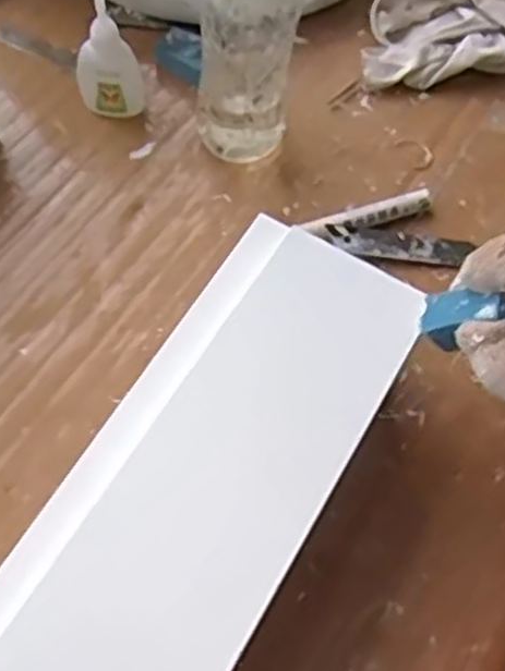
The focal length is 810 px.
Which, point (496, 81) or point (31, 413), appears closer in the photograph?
point (31, 413)

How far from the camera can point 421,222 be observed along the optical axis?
0.51 m

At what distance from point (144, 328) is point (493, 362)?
204 mm

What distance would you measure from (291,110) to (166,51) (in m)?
0.10

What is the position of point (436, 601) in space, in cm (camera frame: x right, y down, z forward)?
(9.1, 13.0, 41.1)

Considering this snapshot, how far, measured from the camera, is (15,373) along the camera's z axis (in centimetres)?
45.0

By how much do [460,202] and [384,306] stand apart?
0.16 metres

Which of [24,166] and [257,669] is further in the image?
[24,166]

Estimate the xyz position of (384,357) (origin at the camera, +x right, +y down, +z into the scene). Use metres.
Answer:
(0.063, 0.010, 0.391)

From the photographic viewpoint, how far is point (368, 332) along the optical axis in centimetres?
39.2

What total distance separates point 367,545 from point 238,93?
269 mm

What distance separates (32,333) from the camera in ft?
1.52

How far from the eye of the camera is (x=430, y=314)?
0.38 metres

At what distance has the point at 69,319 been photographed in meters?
0.47

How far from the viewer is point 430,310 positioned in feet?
1.25

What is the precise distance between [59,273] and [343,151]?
20.3 centimetres

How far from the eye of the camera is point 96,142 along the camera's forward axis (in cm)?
52.9

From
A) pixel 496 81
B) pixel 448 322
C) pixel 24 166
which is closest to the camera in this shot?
pixel 448 322

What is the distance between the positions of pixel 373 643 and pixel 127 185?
300 millimetres

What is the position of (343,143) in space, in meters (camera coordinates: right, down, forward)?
(0.061, -0.130, 0.539)

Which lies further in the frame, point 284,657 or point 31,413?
point 31,413

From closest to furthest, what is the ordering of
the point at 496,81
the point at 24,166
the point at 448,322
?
the point at 448,322 → the point at 24,166 → the point at 496,81

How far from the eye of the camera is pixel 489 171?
0.53m
